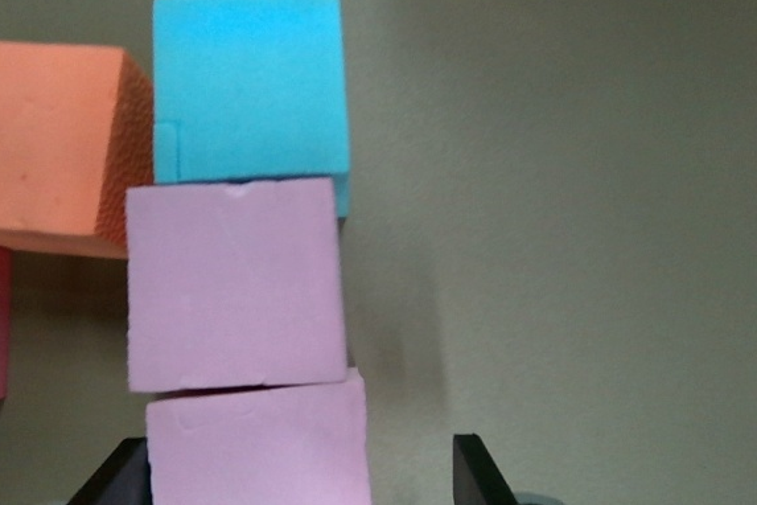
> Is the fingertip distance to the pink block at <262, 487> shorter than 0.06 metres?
Yes
